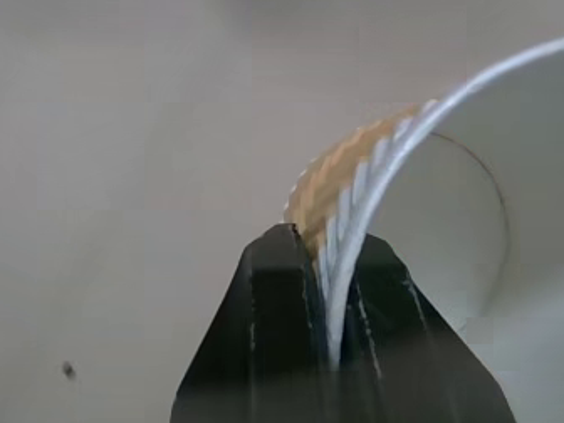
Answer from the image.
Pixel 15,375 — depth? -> 17.1 cm
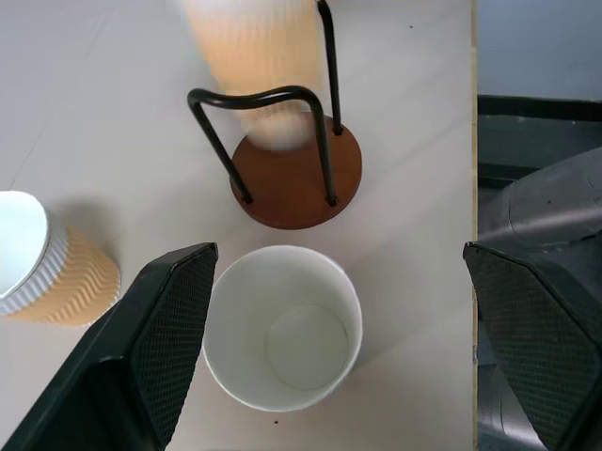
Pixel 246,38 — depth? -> 17.1 cm
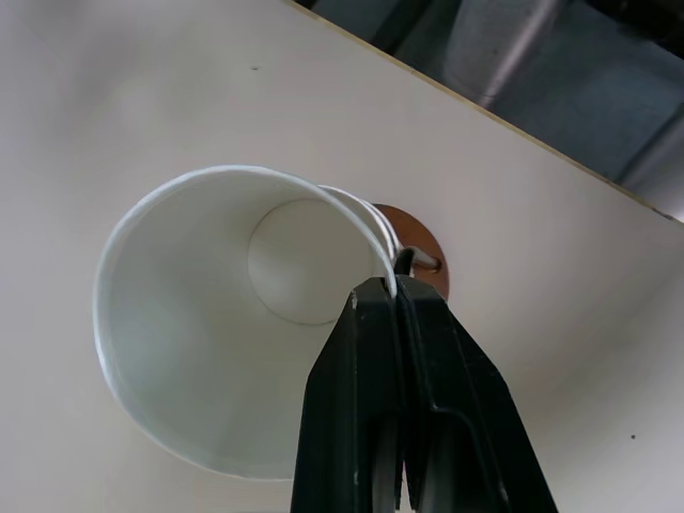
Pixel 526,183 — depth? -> 25.2 cm
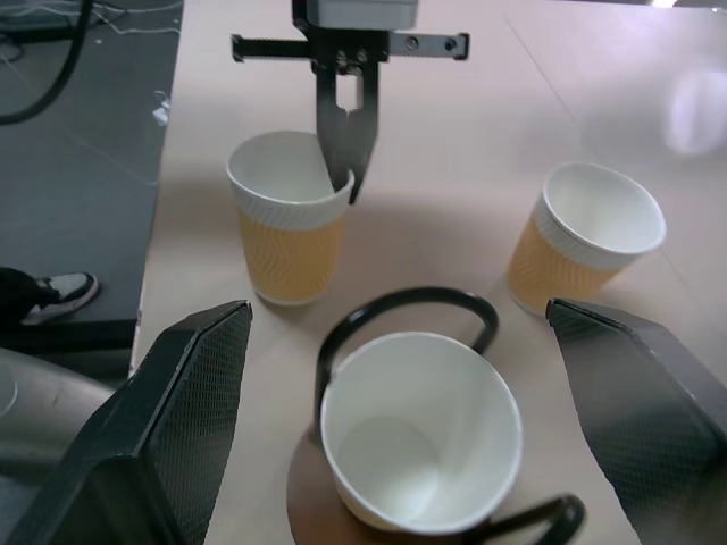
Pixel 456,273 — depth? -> 31.2 cm
